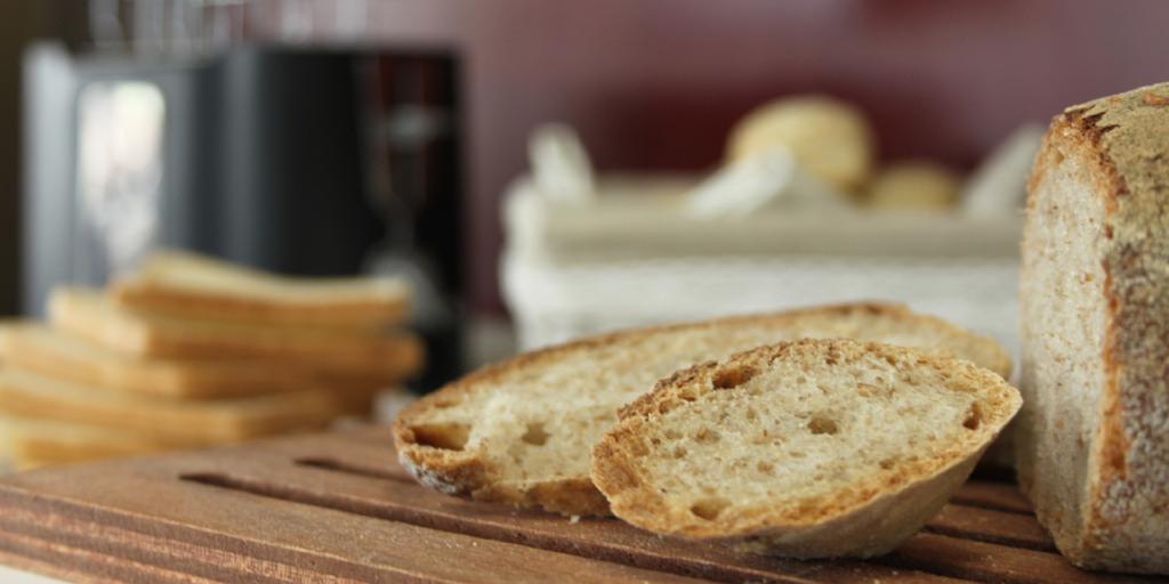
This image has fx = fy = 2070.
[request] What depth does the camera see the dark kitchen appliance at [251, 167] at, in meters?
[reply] 0.966
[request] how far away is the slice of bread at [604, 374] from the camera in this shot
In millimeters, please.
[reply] 506
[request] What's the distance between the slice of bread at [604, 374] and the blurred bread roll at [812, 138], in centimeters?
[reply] 43.3
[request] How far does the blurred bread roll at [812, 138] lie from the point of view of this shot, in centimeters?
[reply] 91.8
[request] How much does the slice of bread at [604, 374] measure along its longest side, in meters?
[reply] 0.145
